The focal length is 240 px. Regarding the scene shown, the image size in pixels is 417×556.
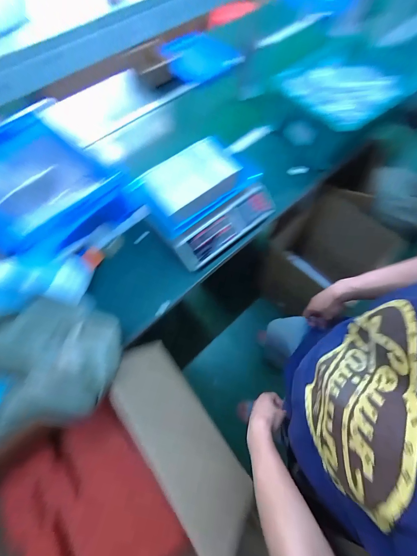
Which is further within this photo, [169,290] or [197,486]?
[169,290]

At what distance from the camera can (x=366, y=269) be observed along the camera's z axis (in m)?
1.223

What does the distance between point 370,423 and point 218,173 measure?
606 mm

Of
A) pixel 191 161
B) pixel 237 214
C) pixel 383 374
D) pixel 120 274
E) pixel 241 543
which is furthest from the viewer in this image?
pixel 120 274

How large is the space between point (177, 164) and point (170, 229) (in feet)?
0.592

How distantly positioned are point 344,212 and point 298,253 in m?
0.294

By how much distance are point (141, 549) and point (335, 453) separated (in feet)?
2.668

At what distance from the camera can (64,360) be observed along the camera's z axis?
0.517 metres

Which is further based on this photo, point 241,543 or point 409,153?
point 409,153

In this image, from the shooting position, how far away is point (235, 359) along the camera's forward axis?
1.333 meters

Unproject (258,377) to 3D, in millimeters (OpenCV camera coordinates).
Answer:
(268, 531, 1315)

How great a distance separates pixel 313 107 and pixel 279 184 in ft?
0.943

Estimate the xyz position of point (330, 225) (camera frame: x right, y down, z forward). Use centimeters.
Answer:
(59.3, -26.1, 114.4)

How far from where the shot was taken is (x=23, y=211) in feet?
2.369

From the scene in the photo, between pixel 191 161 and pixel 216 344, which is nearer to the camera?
pixel 191 161

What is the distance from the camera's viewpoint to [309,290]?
1.365m

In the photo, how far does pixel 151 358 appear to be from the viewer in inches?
26.68

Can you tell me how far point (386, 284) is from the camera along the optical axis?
47.4 centimetres

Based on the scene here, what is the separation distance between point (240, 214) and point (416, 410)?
2.012 feet

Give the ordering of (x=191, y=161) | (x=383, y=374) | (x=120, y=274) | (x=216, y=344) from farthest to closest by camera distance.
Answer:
(x=216, y=344)
(x=120, y=274)
(x=191, y=161)
(x=383, y=374)

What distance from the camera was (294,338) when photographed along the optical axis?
2.626 feet

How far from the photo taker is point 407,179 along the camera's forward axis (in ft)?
5.203

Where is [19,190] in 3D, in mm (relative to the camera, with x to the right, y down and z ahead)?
(-565, -264, 699)
